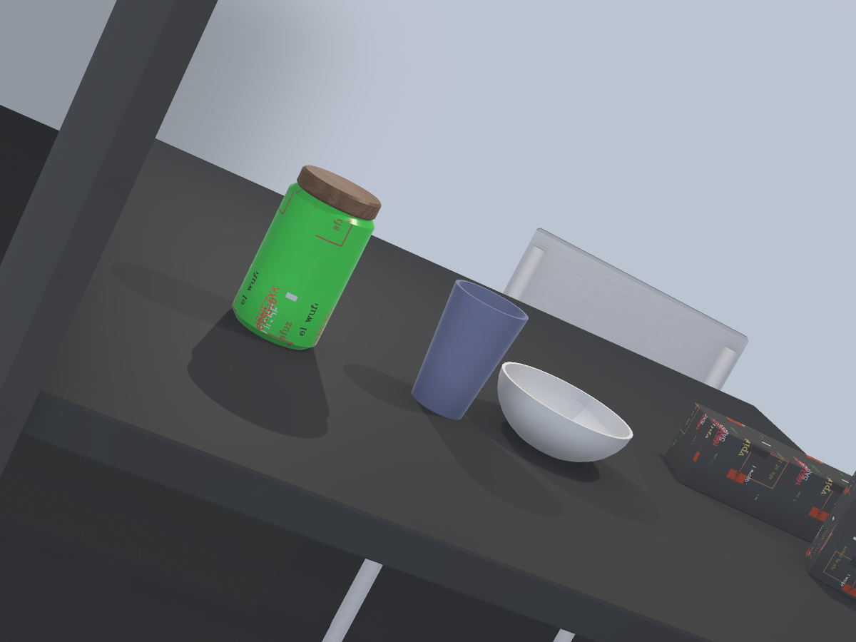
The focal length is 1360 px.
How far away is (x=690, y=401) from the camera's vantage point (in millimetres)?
1724

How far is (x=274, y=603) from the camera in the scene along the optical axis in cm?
255.0

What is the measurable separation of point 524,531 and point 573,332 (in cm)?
82.9

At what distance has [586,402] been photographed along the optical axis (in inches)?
49.33

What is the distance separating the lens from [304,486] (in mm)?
848

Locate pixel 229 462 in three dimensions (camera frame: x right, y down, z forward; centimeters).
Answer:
(-12.1, 8.6, 82.8)

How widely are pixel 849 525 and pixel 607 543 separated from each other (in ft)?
0.990

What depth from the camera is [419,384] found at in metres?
1.141

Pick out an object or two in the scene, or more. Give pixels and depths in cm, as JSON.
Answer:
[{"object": "bowl", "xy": [553, 425], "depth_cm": 113.8}]

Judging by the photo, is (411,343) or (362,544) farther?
(411,343)

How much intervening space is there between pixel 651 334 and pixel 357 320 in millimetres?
1205

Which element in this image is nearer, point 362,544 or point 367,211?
point 362,544

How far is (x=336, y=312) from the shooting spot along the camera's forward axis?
1280 millimetres

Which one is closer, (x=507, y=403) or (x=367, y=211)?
(x=367, y=211)

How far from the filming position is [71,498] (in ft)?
8.354

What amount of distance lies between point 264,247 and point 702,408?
502 millimetres

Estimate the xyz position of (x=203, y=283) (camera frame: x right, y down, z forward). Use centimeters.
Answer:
(-19.1, -3.2, 115.7)

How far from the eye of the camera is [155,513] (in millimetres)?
2653
